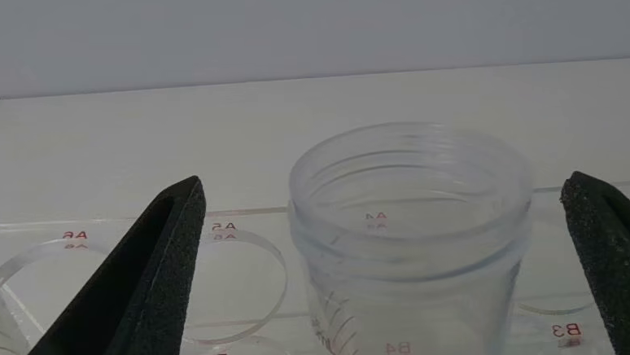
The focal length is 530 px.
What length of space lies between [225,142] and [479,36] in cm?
22.0

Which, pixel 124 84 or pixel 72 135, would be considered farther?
pixel 124 84

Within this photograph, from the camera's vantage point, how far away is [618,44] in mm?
425

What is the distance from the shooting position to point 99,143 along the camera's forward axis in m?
0.40

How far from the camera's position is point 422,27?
424mm

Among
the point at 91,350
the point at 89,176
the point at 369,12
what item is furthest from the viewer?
the point at 369,12

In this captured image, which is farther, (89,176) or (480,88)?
(480,88)

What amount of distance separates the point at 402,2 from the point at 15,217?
315 mm

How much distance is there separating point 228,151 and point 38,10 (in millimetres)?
187

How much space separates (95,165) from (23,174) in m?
0.05

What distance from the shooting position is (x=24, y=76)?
45.2cm

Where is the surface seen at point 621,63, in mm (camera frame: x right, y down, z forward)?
(254, -95, 426)

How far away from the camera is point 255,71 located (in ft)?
1.46

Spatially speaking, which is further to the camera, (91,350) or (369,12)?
(369,12)

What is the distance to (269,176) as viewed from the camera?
36.0 cm

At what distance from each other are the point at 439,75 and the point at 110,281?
0.39 metres

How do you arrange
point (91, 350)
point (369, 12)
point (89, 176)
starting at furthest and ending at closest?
point (369, 12) → point (89, 176) → point (91, 350)

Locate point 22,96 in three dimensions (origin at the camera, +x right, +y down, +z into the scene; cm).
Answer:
(-24.7, -6.8, 46.3)

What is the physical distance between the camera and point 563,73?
0.42 m

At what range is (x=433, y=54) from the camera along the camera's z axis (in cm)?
43.8

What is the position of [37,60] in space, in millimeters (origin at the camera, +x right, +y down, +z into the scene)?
(-224, -94, 443)

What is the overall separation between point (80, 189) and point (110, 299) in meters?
0.31

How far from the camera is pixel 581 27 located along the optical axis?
0.42 metres
